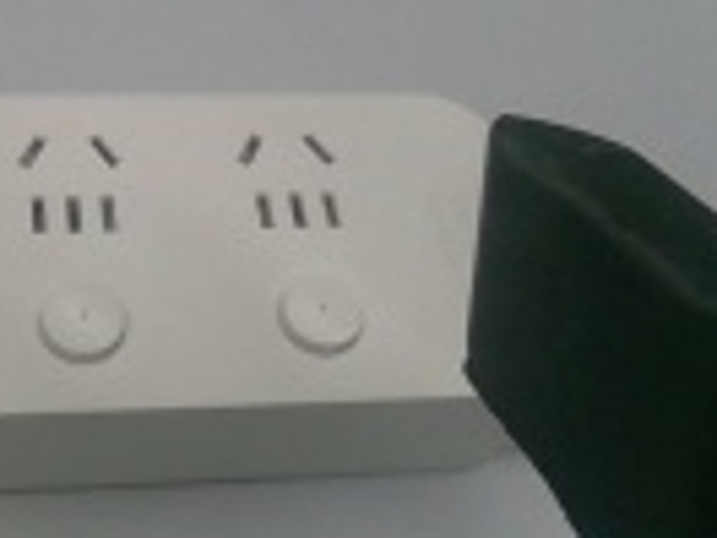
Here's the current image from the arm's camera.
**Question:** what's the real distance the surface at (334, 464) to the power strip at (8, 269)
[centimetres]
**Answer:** ~7.0 centimetres

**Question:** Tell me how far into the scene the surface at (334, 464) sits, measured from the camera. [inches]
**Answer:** ~8.9 inches

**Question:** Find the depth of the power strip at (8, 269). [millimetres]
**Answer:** ~198 millimetres

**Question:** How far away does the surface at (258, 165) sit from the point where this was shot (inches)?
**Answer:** ~8.9 inches

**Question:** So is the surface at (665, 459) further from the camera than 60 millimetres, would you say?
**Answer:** Yep

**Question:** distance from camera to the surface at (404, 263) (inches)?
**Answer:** ~8.8 inches

